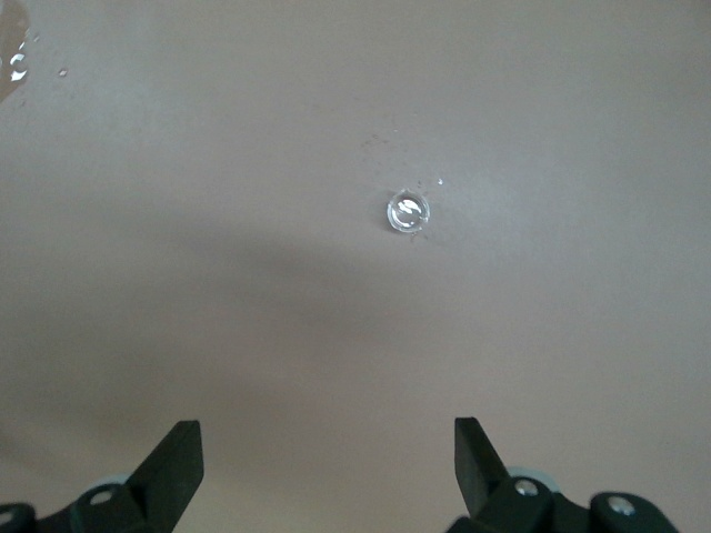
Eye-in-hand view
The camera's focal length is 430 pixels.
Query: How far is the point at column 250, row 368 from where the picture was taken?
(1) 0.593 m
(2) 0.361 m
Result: (1)
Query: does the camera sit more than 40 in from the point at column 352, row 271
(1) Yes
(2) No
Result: (2)
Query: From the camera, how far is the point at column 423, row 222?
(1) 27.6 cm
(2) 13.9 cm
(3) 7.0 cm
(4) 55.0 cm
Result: (4)
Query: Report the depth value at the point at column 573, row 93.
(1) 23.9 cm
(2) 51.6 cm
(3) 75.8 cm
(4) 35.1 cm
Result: (2)
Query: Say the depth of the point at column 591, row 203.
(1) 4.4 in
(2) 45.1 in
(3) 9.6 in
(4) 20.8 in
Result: (4)
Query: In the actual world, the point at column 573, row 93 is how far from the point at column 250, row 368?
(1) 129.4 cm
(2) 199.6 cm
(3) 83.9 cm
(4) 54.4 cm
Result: (4)
